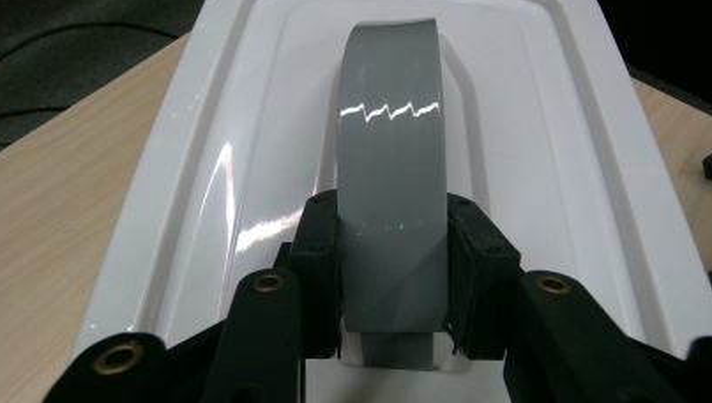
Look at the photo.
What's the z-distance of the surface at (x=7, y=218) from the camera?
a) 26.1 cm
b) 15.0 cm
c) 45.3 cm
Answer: a
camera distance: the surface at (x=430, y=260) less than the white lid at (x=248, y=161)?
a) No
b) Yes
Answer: b
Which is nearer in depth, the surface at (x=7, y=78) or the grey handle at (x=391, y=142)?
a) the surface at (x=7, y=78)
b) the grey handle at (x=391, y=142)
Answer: b
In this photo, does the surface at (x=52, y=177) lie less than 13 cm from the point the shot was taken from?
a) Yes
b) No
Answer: b
